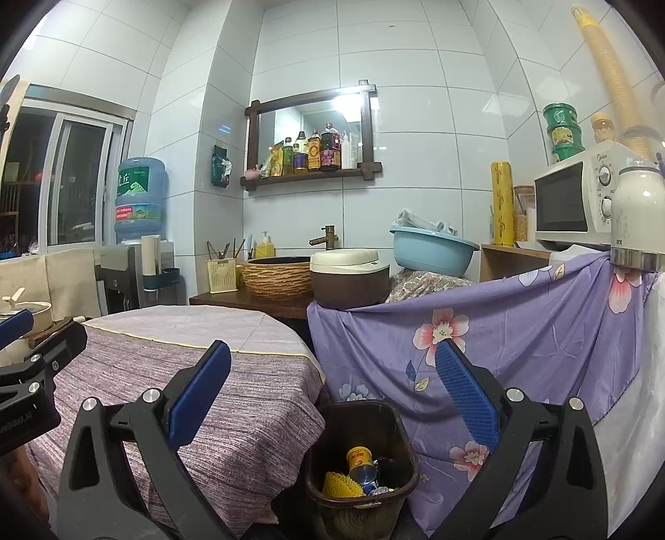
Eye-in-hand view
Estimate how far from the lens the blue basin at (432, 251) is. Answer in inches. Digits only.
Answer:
31.2
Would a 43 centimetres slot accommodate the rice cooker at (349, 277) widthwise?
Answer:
yes
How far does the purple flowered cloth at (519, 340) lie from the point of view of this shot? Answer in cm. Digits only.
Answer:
42.5
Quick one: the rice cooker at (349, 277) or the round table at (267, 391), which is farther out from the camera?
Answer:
rice cooker
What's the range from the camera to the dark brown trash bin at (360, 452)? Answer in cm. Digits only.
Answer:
54.1
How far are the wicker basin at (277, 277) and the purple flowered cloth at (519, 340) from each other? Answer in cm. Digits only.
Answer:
77.6
